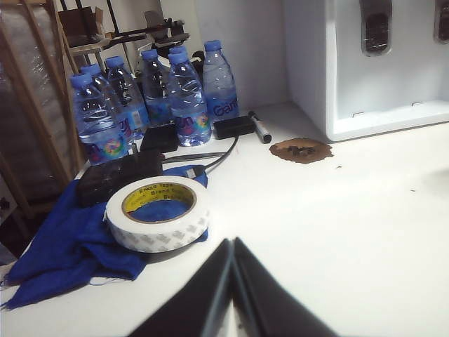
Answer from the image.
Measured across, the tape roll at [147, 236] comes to 4.4 inches.
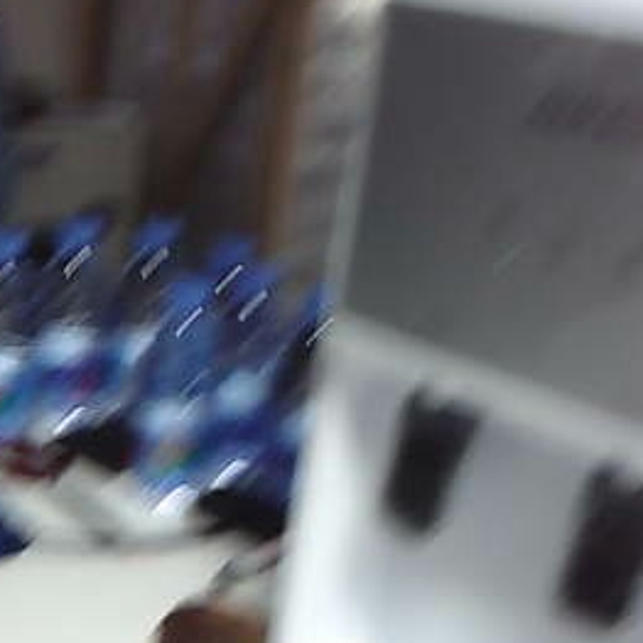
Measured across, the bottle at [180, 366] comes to 2.0 inches.
